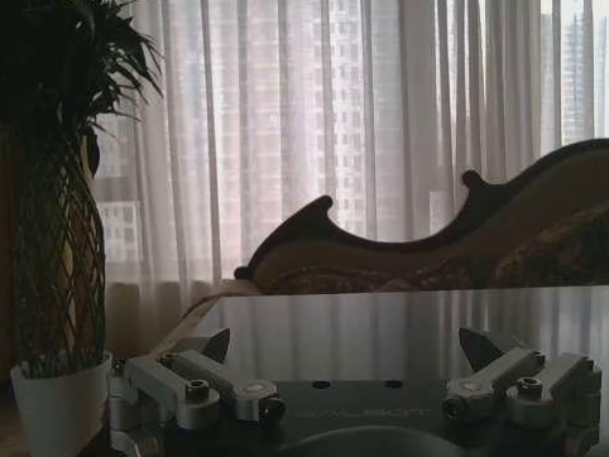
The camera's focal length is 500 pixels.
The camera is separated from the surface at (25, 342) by 6 feet.
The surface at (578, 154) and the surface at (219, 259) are 5 feet apart.
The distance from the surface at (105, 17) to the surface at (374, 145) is 4 feet.
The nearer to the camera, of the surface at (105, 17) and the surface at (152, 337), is the surface at (105, 17).
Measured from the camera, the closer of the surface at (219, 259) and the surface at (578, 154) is the surface at (578, 154).
